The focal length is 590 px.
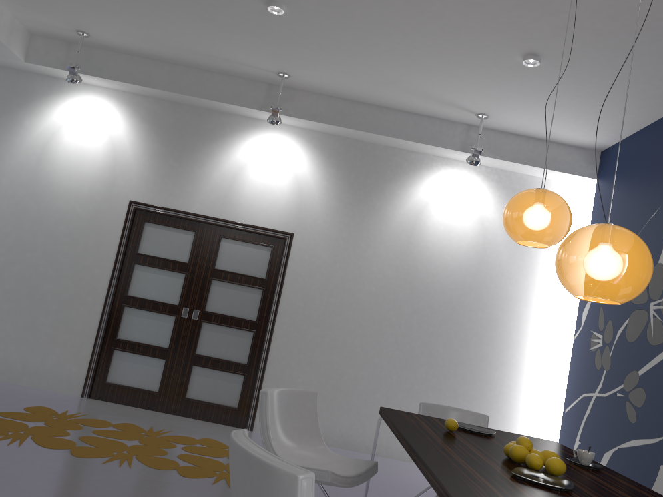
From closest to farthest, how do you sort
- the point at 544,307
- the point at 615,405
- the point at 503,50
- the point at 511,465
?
1. the point at 511,465
2. the point at 503,50
3. the point at 615,405
4. the point at 544,307

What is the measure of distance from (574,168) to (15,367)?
606cm

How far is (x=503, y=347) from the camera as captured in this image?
6.18 m

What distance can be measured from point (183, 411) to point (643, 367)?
13.9 feet

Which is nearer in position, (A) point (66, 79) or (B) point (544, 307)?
(A) point (66, 79)

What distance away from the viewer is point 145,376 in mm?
6053

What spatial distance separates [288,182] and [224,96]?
3.60ft

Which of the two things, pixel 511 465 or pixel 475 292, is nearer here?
pixel 511 465

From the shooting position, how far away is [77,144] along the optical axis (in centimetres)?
626

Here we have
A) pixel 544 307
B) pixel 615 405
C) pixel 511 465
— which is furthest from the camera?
pixel 544 307

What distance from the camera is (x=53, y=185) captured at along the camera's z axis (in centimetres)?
620

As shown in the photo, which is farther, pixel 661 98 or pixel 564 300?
pixel 564 300

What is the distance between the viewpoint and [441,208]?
633 cm

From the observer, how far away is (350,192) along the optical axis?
6.31 metres

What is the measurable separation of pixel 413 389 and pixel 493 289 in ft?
4.42

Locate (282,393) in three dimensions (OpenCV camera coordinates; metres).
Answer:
(-0.28, 0.84, 3.42)

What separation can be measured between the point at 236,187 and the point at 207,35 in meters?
1.61

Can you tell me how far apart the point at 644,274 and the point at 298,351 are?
14.0 feet

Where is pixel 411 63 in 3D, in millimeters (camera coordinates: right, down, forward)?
(680, -1569, 5018)

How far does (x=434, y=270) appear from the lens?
6250 mm

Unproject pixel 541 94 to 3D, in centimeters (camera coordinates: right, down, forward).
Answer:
(181, -133, 511)

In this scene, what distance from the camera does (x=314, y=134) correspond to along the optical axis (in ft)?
20.9

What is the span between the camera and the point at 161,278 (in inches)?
243
